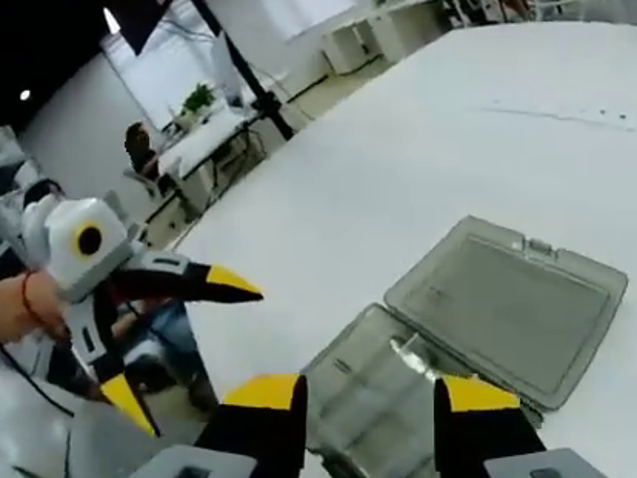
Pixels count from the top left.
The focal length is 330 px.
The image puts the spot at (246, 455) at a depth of fifty-eight millimetres.
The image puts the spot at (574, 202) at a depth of two hundred forty-seven millimetres.
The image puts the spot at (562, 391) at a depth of one hundred thirty-four millimetres.
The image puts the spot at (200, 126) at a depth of two thousand five hundred ninety-two millimetres.
